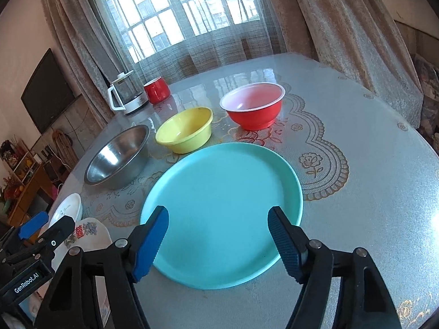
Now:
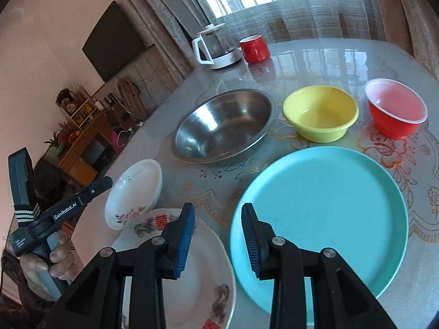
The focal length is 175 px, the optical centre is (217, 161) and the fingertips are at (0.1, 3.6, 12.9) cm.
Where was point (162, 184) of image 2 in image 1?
[83, 210]
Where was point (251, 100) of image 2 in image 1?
[136, 135]
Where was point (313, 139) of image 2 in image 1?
[180, 151]
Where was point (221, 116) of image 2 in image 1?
[120, 152]
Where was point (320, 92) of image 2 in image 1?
[190, 114]
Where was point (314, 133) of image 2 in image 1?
[175, 144]
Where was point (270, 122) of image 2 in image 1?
[141, 147]
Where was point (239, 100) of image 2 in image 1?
[129, 137]
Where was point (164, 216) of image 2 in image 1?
[80, 227]
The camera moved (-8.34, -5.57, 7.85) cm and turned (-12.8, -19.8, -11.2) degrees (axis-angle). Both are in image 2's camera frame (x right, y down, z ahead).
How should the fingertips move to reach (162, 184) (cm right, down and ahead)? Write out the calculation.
In image 1: (83, 210)
Lens distortion: too large to triangulate
Depth: about 30.5 cm
Right of the camera: about -10.0 cm
Down from the camera: about 4.3 cm
From the fingertips = (right, down, depth) - fingertips = (-10.0, 4.3, 30.5) - (0.1, 3.6, 12.9) = (-10.1, 0.7, 17.6) cm
Between the fingers? no
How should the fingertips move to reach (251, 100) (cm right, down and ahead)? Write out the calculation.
In image 1: (136, 135)
Lens distortion: too large to triangulate
Depth: about 28.8 cm
Right of the camera: about 5.8 cm
Down from the camera: about -10.5 cm
From the fingertips = (right, down, depth) - fingertips = (5.8, -10.5, 28.8) - (0.1, 3.6, 12.9) = (5.7, -14.1, 15.9) cm
Between the fingers? no
